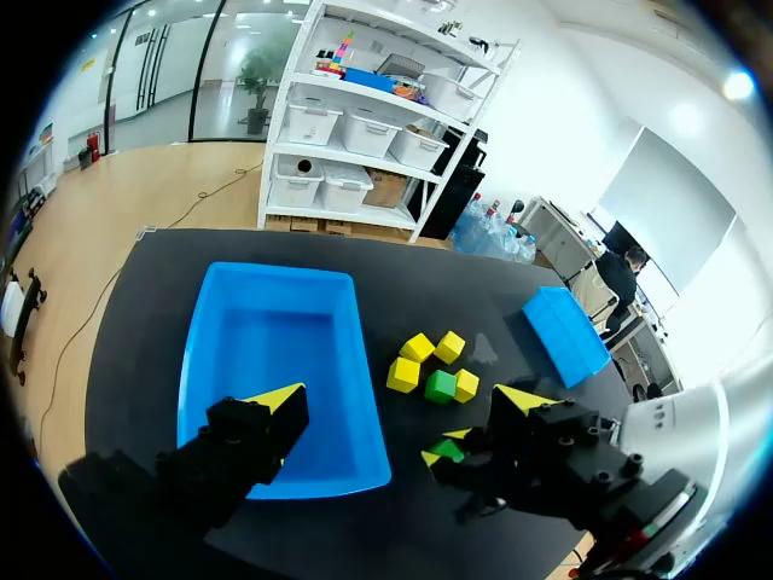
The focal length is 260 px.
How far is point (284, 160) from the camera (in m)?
1.228
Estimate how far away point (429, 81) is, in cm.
114.5
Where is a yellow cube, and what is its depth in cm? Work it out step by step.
Location: (404, 371)
Opposite edges: (398, 391), (409, 360)
Apparent span = sqrt((409 - 398)^2 + (391 - 360)^2) = 33 px
Actual span: about 4.0 cm
Depth = focal length * actual span / apparent span = 260 * 4.0 / 33 = 31.5 cm
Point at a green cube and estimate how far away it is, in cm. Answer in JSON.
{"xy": [441, 383], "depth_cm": 29.7}
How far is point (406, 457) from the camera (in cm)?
24.5
